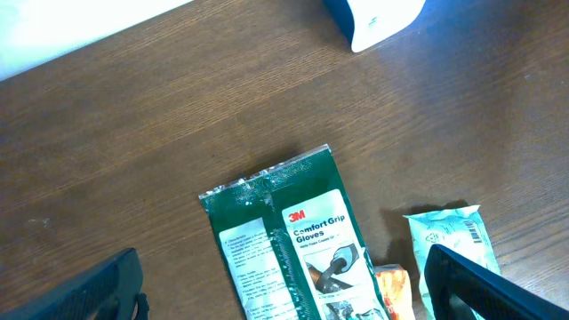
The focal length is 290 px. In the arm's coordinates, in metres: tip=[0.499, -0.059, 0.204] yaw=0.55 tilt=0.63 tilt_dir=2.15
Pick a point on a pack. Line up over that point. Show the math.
Pack: pixel (291, 244)
Spot straight below the gripper: (287, 228)
Offset right in the image: about 0.003 m
Offset up in the image: about -0.014 m
Image right, in the arm's axes = (cos(yaw), sin(yaw)) = (cos(0.55), sin(0.55)) = (0.853, 0.523)
Image up, in the arm's axes = (-sin(yaw), cos(yaw)) = (-0.523, 0.853)
Move = offset right * image right + offset up * image up = 0.003 * (0.853, 0.523) + (-0.014) * (-0.523, 0.853) = (0.010, -0.010) m
Target = tip + move = (0.499, -0.059) + (0.010, -0.010) = (0.509, -0.069) m
Length of the move = sqrt(0.010^2 + (-0.010)^2) = 0.014 m
Lined up before moving (within 0.02 m)? 0.014 < 0.02, so yes
